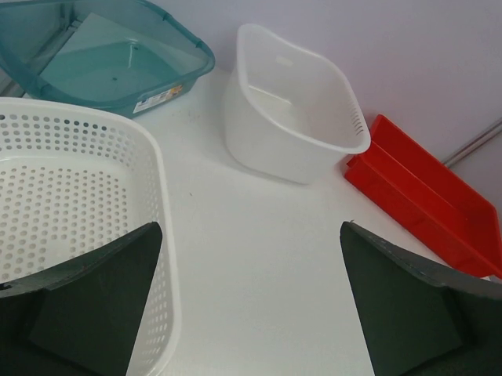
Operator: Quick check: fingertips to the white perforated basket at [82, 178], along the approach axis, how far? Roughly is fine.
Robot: 23 cm
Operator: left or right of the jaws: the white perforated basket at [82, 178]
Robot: Left
